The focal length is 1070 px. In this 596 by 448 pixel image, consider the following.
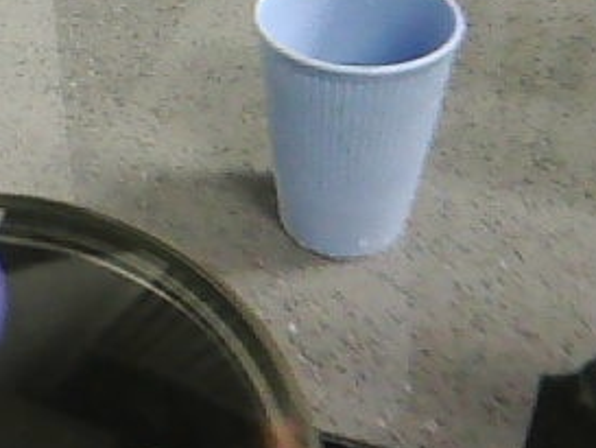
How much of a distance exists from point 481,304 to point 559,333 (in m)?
0.032

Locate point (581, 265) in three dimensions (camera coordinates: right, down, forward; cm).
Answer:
(12.2, 1.7, 48.4)

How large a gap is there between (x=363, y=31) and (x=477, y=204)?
0.339 feet

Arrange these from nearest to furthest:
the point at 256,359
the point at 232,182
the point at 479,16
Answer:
1. the point at 256,359
2. the point at 232,182
3. the point at 479,16

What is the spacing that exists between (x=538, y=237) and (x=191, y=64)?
215mm

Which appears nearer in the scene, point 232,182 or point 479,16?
point 232,182

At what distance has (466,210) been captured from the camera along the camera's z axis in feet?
1.665

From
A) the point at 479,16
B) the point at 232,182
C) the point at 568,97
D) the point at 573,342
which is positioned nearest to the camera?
the point at 573,342

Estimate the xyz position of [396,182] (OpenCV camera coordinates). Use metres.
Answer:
(0.041, -0.017, 0.451)

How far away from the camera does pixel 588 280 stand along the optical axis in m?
0.477

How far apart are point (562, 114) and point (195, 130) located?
19.1 centimetres

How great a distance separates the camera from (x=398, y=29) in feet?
1.504

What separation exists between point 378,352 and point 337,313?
0.026 m

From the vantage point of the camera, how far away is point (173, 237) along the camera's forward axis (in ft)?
1.583

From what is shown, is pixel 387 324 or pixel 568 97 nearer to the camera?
pixel 387 324

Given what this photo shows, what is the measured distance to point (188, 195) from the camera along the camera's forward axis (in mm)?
507

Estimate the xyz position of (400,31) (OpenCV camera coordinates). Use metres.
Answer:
(0.044, -0.082, 0.458)

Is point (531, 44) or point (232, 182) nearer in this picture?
point (232, 182)

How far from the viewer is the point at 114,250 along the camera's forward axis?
25.7cm

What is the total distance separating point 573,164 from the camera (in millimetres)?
538

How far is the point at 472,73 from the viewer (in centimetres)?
59.8

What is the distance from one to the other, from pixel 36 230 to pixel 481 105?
0.359 m

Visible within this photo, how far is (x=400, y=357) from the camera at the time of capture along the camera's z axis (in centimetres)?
43.7
